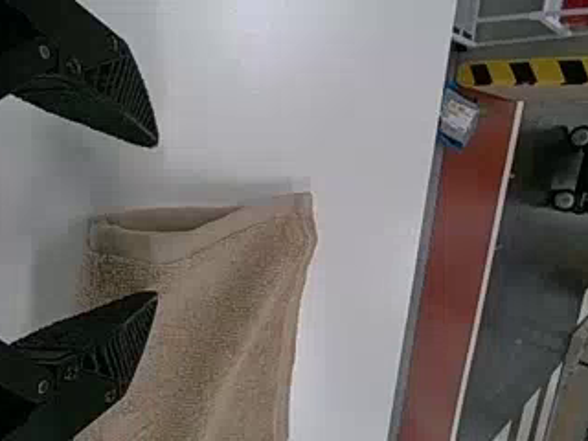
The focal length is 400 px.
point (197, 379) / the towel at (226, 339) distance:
0.03 meters
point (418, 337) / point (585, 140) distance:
2.32 meters
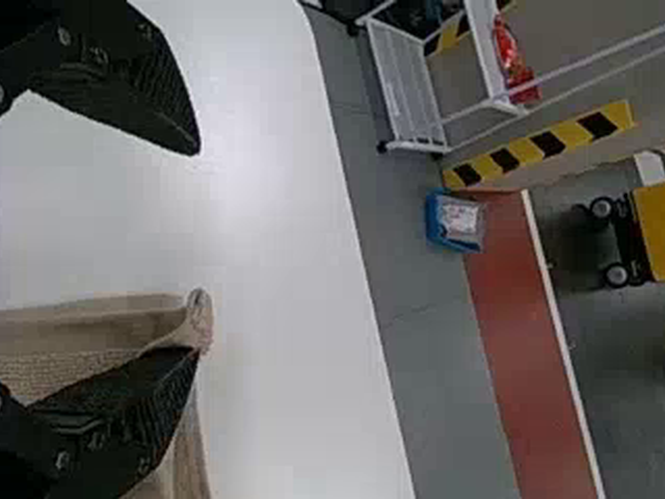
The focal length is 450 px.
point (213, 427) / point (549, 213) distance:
3.13 meters
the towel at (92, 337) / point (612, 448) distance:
3.45 meters
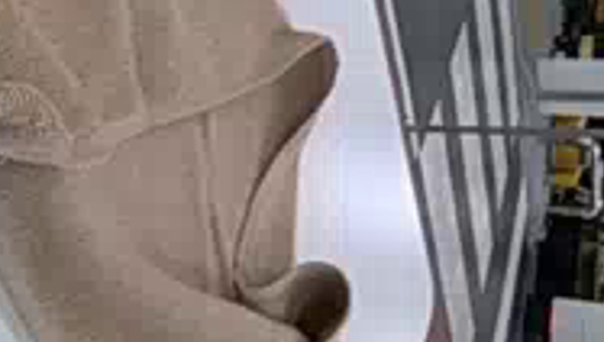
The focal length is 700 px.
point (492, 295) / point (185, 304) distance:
6.17 meters
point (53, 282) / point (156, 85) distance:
0.11 meters
